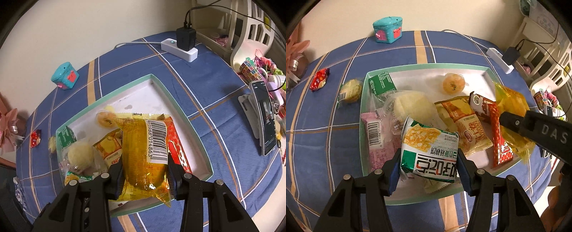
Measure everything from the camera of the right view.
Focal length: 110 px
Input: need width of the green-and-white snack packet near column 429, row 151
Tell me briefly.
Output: I'd put it at 54 millimetres.
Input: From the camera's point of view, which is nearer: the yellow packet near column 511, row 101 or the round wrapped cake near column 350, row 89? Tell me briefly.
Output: That's the yellow packet.
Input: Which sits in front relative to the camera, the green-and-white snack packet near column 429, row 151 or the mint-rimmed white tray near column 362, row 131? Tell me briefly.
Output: It's the green-and-white snack packet.
